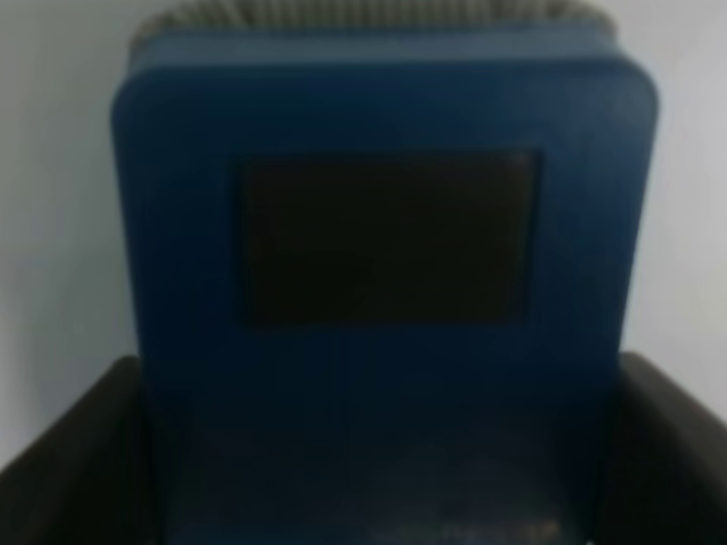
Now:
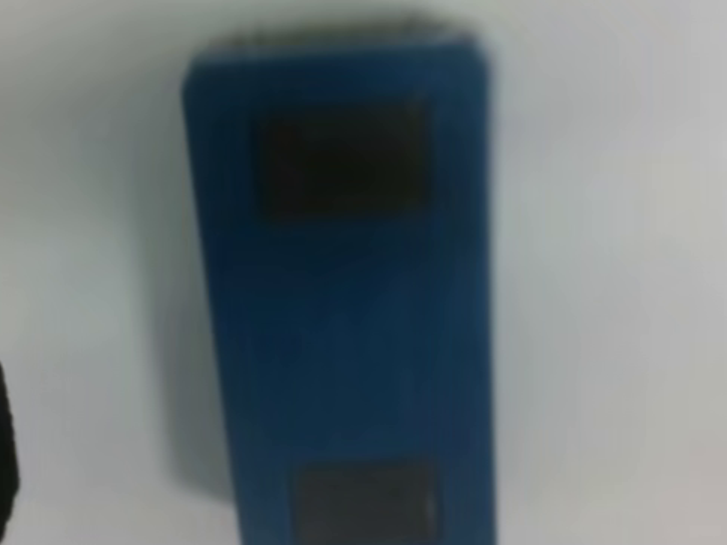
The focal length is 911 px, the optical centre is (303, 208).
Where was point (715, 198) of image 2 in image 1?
out of view
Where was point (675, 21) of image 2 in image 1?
out of view
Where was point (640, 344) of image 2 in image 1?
out of view
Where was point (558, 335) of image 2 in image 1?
hidden
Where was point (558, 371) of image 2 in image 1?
hidden
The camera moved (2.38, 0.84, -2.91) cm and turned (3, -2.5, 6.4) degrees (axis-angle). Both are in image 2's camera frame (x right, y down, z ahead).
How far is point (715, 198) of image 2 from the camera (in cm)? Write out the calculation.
Same point in image 1: out of view, so can't triangulate
Depth: about 16.8 cm
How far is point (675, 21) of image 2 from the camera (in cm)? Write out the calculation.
Same point in image 1: out of view, so can't triangulate
Depth: about 15.9 cm
